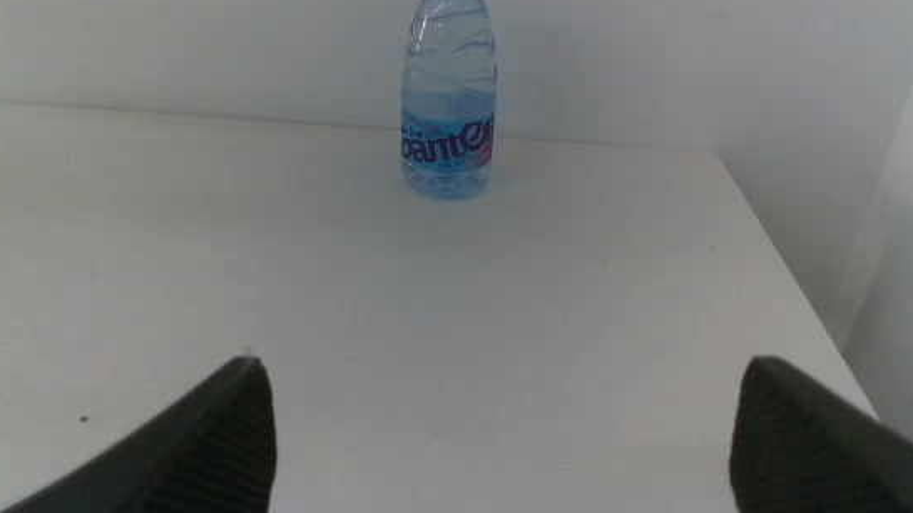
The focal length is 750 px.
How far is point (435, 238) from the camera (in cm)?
49.2
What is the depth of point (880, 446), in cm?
8.6
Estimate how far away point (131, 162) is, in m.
0.557
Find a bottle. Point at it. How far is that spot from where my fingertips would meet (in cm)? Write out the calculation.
Where the fingertips would meet: at (500, 419), depth: about 11.9 cm
Bottle: at (448, 76), depth: about 49.5 cm
Forward = object depth - fingertip depth = 49.5 - 11.9 = 37.6 cm
Right of the fingertips: about -1.0 cm
Down from the fingertips: about -12.4 cm
Total distance = sqrt(forward^2 + right^2 + down^2) = sqrt(37.6^2 + (-1.0)^2 + (-12.4)^2) = 39.6 cm
